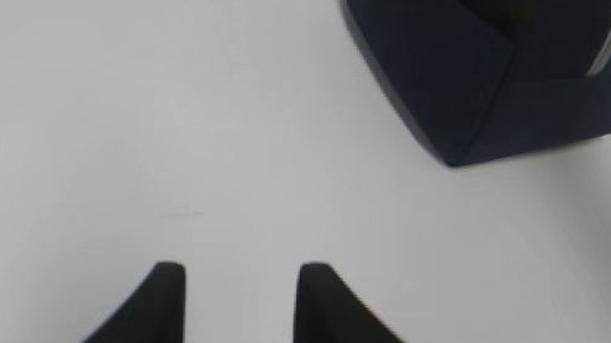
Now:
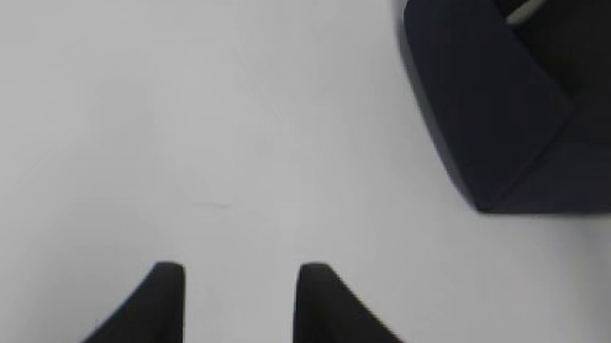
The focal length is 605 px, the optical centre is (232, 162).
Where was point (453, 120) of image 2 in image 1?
[407, 83]
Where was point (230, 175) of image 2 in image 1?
[200, 183]
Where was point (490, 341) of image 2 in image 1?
[481, 291]
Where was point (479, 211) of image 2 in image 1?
[449, 167]
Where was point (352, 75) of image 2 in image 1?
[303, 59]
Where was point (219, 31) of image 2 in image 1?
[165, 43]
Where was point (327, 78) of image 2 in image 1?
[279, 67]
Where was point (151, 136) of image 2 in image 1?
[116, 160]
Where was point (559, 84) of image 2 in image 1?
[495, 29]
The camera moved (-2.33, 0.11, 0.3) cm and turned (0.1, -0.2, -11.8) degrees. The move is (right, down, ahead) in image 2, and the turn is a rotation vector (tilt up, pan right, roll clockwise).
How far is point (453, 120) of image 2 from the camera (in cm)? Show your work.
Match in image 1: (407, 83)
Lens distortion: small
Without the rotation = (407, 83) rotated by (-0.1, 0.2, 11.8) degrees = (422, 122)
Shift in x = 422 - 453 = -31 px
Pixels from centre = 422 - 232 = 190 px
Depth = (focal length × move right - pixels from centre × move ahead) / shift = (605 × (-2.33) - 190 × 0.3) / (-31) = (-1409.65 - 57) / (-31) = -1466.65 / (-31) = 47.3 cm
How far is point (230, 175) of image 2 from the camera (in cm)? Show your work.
Match in image 1: (200, 183)
Lens distortion: small
Without the rotation = (200, 183) rotated by (-0.1, 0.2, 11.8) degrees = (198, 177)
Shift in x = 198 - 230 = -32 px
Pixels from centre = 198 - 232 = -34 px
Depth = (focal length × move right - pixels from centre × move ahead) / shift = (605 × (-2.33) - (-34) × 0.3) / (-32) = (-1409.65 - (-10.2)) / (-32) = -1399.45 / (-32) = 43.7 cm
